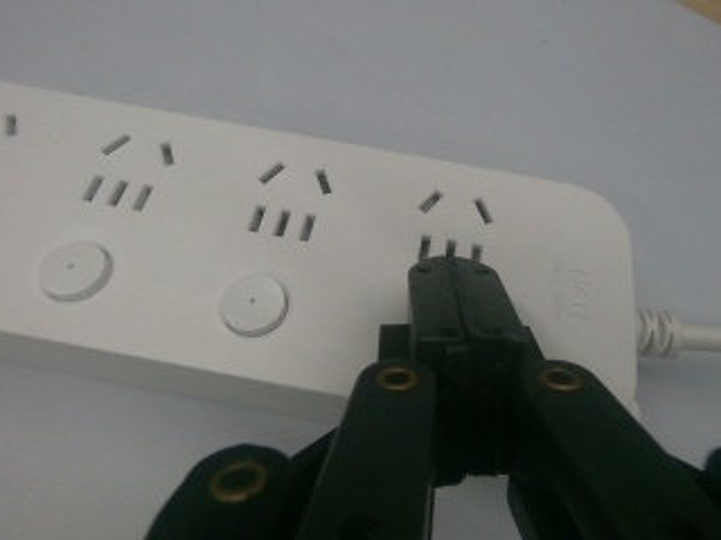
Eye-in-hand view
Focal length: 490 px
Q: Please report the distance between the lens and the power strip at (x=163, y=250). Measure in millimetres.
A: 115
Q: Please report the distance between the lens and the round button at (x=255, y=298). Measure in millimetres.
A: 110
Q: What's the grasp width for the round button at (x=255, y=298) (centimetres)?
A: 1.4
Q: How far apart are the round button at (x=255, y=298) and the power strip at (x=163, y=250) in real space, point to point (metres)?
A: 0.026
